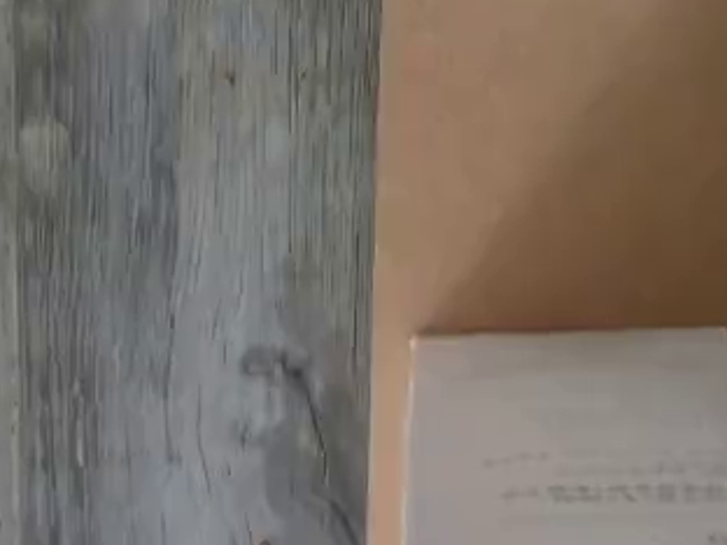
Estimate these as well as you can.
Which would the camera see as farther away: the spot at column 117, row 159 or the spot at column 606, row 241?
(A) the spot at column 117, row 159
(B) the spot at column 606, row 241
(A)
From where this photo was taken, how far away is the spot at column 341, row 515?
(A) 37 cm
(B) 80 cm
(A)
Measure the spot at column 520, row 150 to the spot at column 38, row 285, straight line.
(A) 7 cm
(B) 14 cm
(B)
Let me know the depth of the spot at column 38, row 285.
(A) 36 cm
(B) 76 cm
(C) 52 cm
(D) 25 cm
(A)
